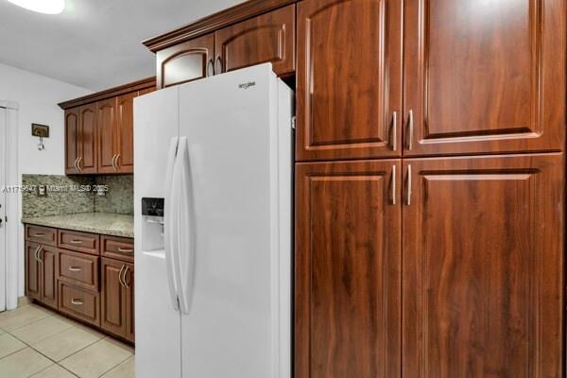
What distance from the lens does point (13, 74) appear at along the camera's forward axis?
277 centimetres

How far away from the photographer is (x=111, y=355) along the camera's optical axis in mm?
2096

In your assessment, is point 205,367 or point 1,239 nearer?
point 205,367

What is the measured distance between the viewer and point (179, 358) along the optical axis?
4.45 ft

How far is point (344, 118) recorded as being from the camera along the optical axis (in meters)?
1.18

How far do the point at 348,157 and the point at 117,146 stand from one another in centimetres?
243

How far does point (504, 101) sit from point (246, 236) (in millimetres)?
1040

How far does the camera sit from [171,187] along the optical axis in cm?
130

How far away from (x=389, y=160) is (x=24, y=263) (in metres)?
3.71

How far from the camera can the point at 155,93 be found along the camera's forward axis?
1.42 meters

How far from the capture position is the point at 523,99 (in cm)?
92

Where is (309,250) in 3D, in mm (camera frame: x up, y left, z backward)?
(-280, -118, -1271)

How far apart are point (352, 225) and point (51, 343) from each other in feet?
8.58

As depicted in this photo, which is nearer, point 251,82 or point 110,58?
point 251,82

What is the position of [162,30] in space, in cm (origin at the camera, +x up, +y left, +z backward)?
(120, 92, -213)

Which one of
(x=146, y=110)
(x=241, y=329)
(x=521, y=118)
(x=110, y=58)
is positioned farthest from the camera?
(x=110, y=58)

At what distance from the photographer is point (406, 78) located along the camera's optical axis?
1.07 metres

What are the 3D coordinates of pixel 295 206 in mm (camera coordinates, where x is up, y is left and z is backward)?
(-81, -55, -1307)

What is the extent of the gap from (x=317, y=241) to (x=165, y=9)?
70.9 inches

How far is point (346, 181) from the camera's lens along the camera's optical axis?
1.18 meters

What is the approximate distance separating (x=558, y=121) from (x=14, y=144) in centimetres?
399

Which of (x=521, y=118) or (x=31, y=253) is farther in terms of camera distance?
(x=31, y=253)

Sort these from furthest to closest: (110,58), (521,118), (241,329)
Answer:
(110,58) > (241,329) > (521,118)
